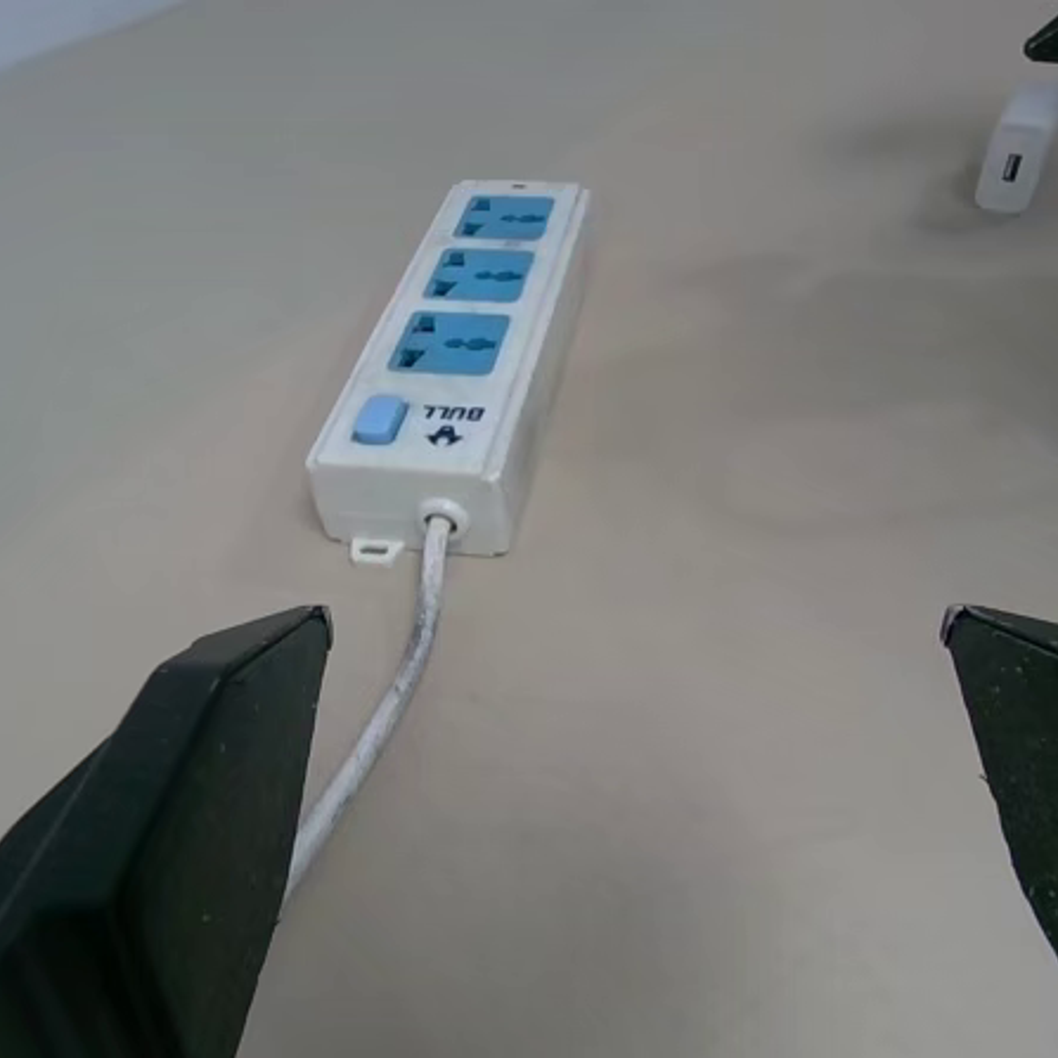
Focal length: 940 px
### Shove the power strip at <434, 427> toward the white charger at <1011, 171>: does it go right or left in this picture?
right

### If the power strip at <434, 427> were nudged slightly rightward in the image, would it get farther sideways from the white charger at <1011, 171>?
no

